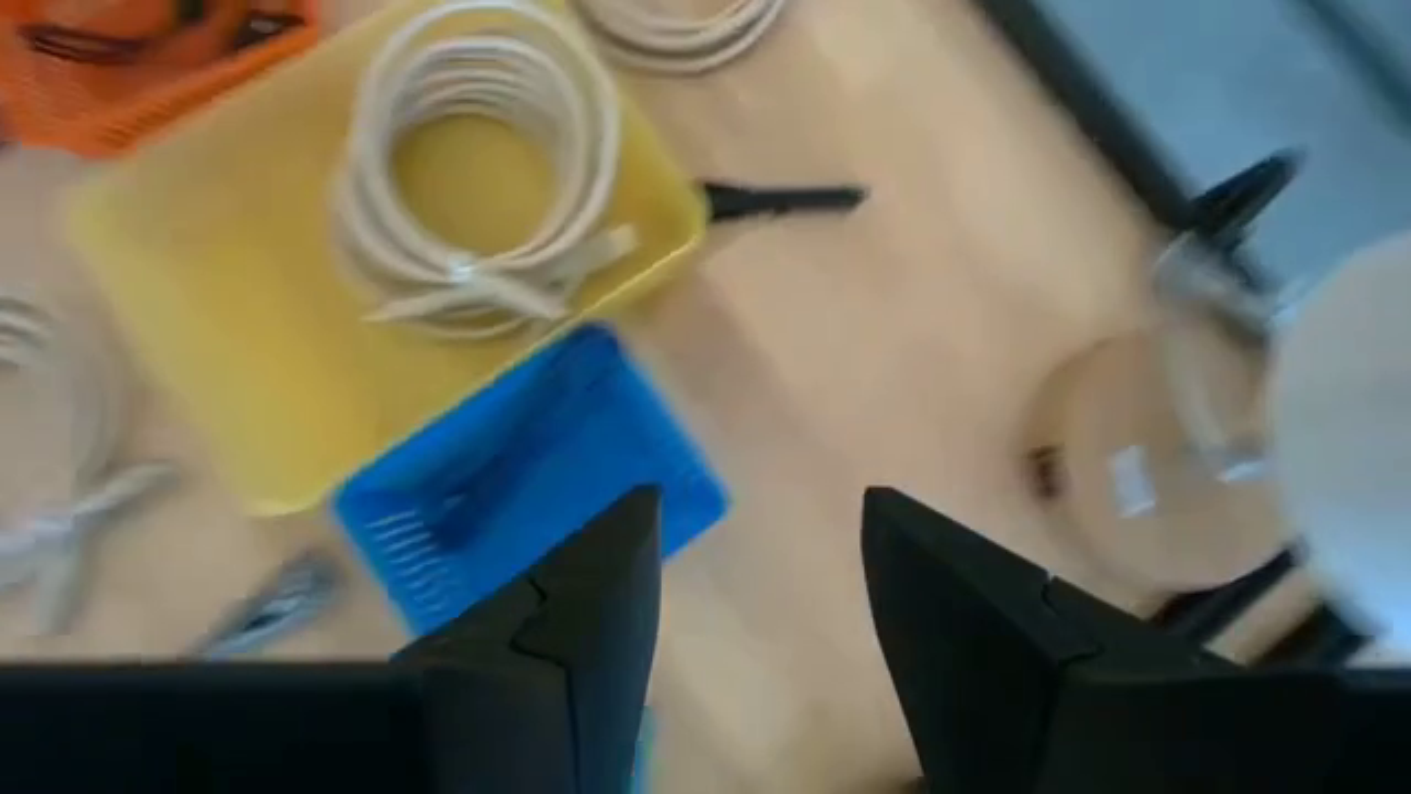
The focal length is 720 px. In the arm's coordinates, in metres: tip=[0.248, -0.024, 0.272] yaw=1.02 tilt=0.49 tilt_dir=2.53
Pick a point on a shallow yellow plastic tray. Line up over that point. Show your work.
Shallow yellow plastic tray: pixel (305, 387)
Going straight down, the gripper lands at: (707, 496)
Error right in the image ≈ -0.217 m
Error up in the image ≈ 0.058 m
Image right, in the arm's axes = (cos(yaw), sin(yaw)) = (cos(1.02), sin(1.02)) = (0.523, 0.852)
Image up, in the arm's axes = (-sin(yaw), cos(yaw)) = (-0.852, 0.523)
Move = error right × image right + error up × image up = -0.217 × (0.523, 0.852) + 0.058 × (-0.852, 0.523) = (-0.163, -0.155) m
New position = tip + move = (0.248, -0.024) + (-0.163, -0.155) = (0.085, -0.179) m
Distance to move = √((-0.163)² + (-0.155)²) = 0.225 m
Already lined up (within 0.02 m)? 0.225 ≥ 0.02, so no
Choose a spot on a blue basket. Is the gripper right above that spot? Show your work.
Blue basket: pixel (464, 506)
Going straight down, the gripper lands at: (707, 496)
Error right in the image ≈ -0.130 m
Error up in the image ≈ -0.007 m
Image right, in the arm's axes = (cos(yaw), sin(yaw)) = (cos(1.02), sin(1.02)) = (0.523, 0.852)
Image up, in the arm's axes = (-sin(yaw), cos(yaw)) = (-0.852, 0.523)
Move = error right × image right + error up × image up = -0.130 × (0.523, 0.852) + (-0.007) × (-0.852, 0.523) = (-0.062, -0.114) m
New position = tip + move = (0.248, -0.024) + (-0.062, -0.114) = (0.186, -0.138) m
Distance to move = √((-0.062)² + (-0.114)²) = 0.130 m
Lined up (within 0.02 m)? 0.130 ≥ 0.02, so no
